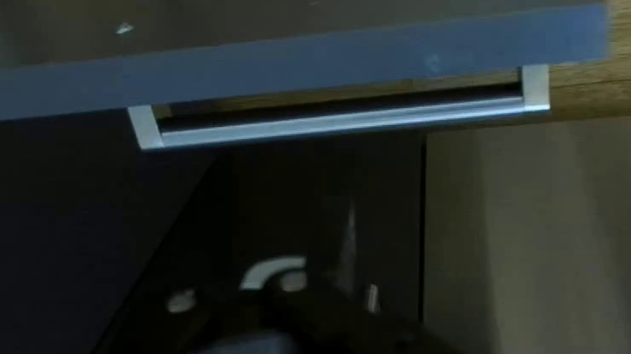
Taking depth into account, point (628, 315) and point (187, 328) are 492 millimetres apart.
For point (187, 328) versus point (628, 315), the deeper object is point (628, 315).
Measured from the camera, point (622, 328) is 488 millimetres away.
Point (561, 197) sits 672 millimetres from the camera.
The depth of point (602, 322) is 497 millimetres.
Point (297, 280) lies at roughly 119 millimetres from the camera.
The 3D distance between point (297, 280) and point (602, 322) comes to 460 millimetres.
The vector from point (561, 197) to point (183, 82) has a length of 553 millimetres.
